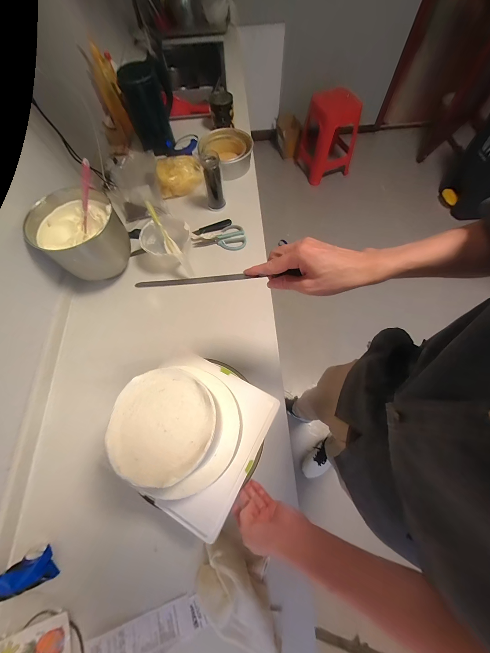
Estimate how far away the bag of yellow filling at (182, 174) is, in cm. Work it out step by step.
Opposite edges: (156, 177), (203, 177)
Real size ≈ 17.8 cm
Size in the image = 203 − 156 = 47 px
Focal length ≈ 250 px
Distance from the camera = focal length × real size ÷ size in the image = 250 × 17.8 ÷ 47 = 94.7 cm
